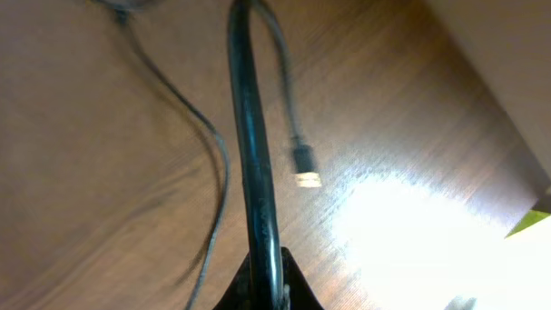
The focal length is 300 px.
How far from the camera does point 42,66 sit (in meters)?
0.30

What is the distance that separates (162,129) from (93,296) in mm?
200

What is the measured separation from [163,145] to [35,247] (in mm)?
171

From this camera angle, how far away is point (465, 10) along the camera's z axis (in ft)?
1.24

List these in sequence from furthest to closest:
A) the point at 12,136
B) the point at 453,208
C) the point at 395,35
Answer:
the point at 453,208 > the point at 395,35 > the point at 12,136

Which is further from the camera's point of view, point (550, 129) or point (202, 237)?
point (550, 129)

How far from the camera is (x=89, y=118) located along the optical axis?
0.31 metres

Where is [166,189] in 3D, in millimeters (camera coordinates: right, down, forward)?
(-124, 39, 333)

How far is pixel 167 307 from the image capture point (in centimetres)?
33.7

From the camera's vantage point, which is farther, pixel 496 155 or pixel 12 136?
pixel 496 155

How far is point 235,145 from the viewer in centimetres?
34.8

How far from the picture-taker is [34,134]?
30.2 centimetres

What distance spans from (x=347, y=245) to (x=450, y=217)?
16.2 cm

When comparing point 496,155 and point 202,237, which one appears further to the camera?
point 496,155

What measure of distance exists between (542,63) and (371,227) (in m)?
0.29

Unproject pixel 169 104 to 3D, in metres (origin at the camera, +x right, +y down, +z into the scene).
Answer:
(-0.120, -0.057, 0.331)

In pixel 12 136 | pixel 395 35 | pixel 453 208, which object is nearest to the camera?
pixel 12 136

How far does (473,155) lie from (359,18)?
254 millimetres

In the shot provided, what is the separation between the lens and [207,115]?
0.34 metres

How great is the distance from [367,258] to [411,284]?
3.19 inches

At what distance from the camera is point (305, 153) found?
1.207 feet

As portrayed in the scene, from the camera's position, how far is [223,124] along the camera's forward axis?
1.131 feet

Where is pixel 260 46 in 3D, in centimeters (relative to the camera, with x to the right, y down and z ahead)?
(-1.7, -12.9, 35.2)
